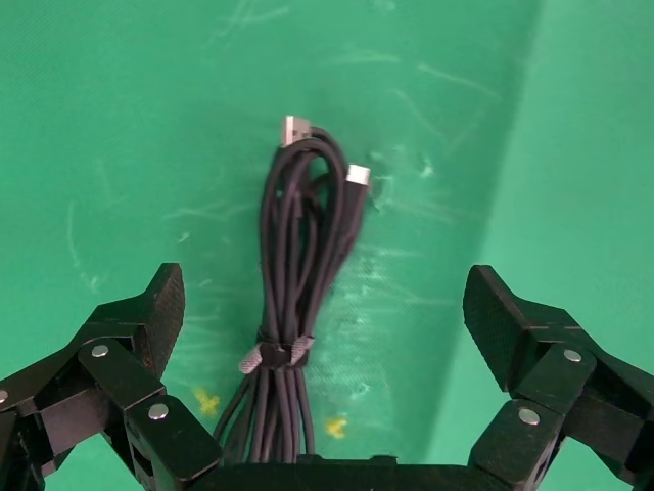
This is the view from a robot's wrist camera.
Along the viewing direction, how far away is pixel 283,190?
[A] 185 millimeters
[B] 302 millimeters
A
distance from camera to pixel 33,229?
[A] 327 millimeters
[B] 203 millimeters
B
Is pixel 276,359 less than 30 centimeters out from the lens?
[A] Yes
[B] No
A
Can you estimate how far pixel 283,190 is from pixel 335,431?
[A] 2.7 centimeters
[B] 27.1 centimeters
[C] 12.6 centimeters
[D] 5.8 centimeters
C
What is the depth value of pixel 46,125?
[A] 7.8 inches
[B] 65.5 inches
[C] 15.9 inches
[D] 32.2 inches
A
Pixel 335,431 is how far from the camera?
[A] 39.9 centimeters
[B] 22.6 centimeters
B
